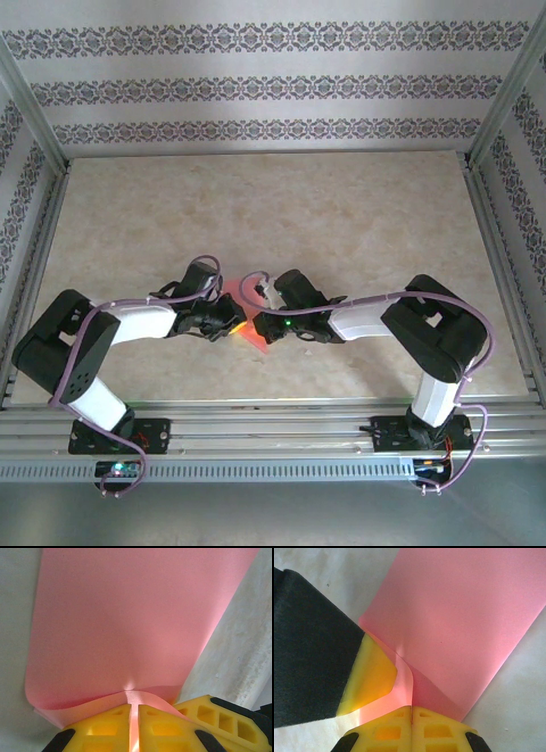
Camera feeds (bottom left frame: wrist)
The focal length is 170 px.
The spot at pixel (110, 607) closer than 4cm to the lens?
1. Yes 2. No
2
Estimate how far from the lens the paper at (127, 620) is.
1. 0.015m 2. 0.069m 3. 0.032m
2
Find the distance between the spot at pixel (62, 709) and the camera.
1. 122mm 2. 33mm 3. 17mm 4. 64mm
4
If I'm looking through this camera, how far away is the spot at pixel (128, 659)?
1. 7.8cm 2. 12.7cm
1
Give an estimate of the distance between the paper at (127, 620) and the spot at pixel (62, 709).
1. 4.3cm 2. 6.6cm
1
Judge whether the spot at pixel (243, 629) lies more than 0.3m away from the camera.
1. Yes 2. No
2
